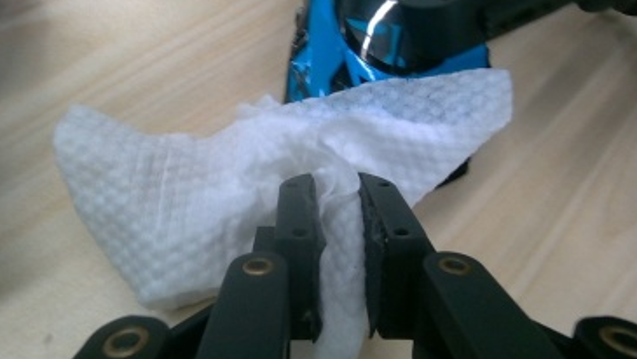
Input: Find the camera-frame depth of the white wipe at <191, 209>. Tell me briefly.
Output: Somewhere near 8 cm.
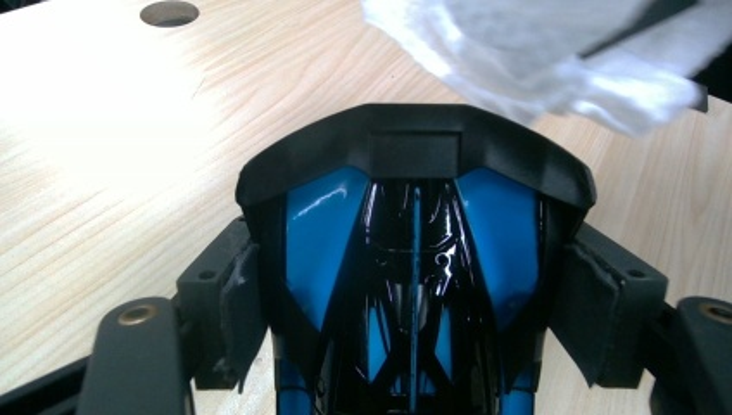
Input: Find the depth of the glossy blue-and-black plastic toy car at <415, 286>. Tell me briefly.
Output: Somewhere near 8 cm.
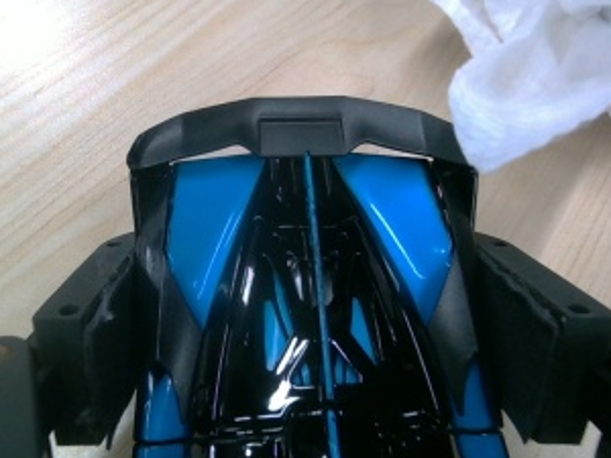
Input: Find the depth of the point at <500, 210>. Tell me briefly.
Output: Somewhere near 13 cm.
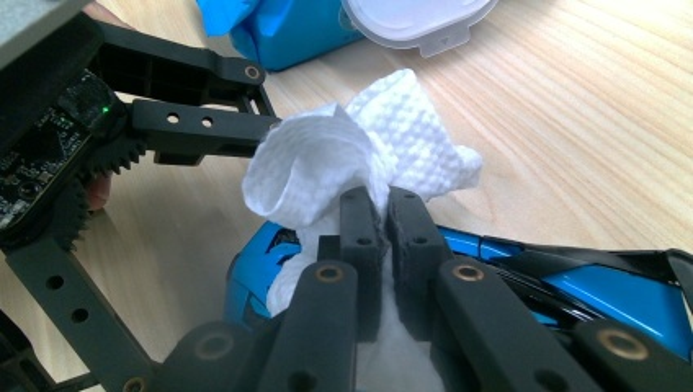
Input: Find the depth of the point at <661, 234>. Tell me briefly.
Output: Somewhere near 13 cm.
